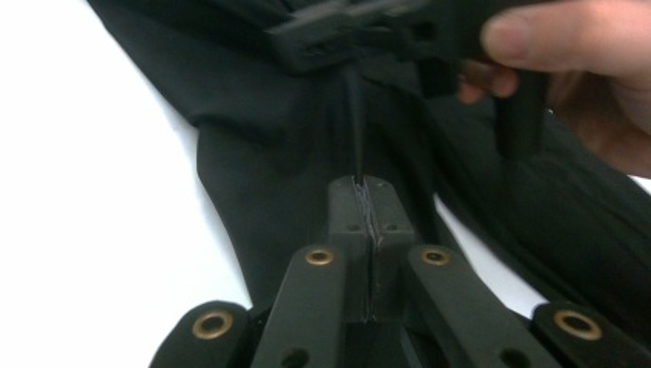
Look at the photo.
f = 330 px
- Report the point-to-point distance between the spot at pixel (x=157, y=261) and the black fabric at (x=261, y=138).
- About 86mm, straight-line.
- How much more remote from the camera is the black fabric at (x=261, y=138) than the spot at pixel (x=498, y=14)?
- Around 70mm, I think.
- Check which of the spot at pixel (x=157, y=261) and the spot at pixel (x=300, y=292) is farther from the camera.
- The spot at pixel (x=157, y=261) is further away.
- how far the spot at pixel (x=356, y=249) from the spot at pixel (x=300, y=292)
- I get 22mm.
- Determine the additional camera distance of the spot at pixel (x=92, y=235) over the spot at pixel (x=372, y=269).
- My estimate is 57mm.
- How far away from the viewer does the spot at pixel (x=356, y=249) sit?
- Maybe 80mm.
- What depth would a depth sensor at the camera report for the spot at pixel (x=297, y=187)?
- Around 185mm.
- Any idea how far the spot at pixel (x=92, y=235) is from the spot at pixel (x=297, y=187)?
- 96mm or so.
